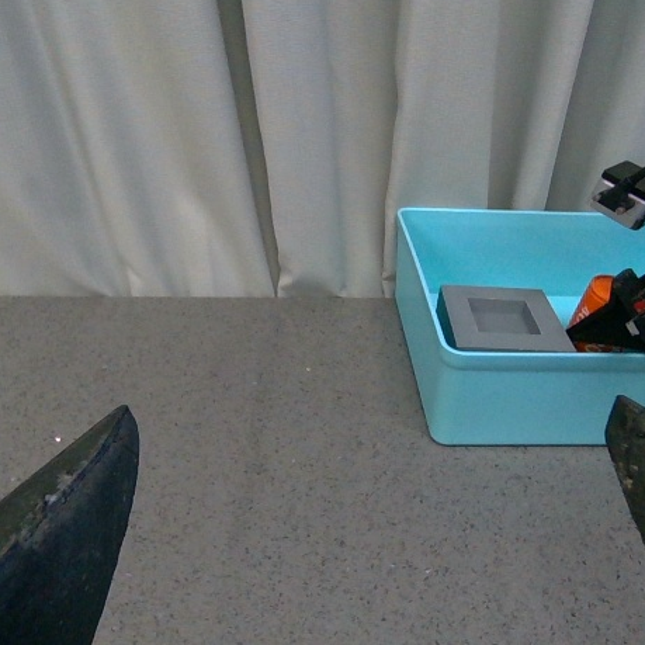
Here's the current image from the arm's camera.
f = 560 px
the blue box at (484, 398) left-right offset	right by 5 in
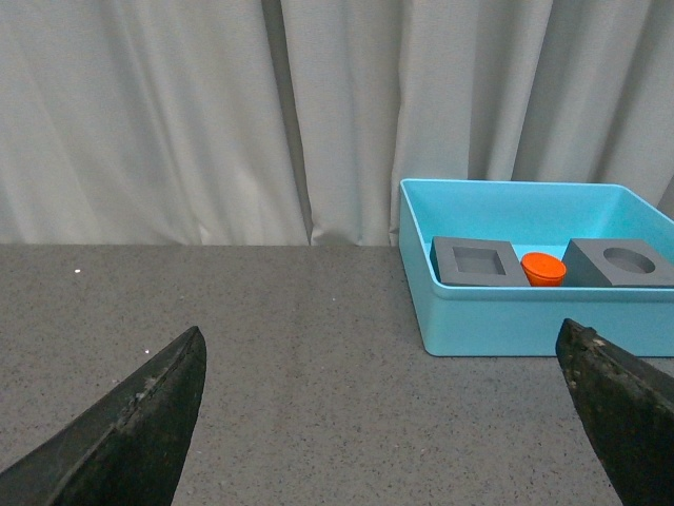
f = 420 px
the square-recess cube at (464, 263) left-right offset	right by 5 in
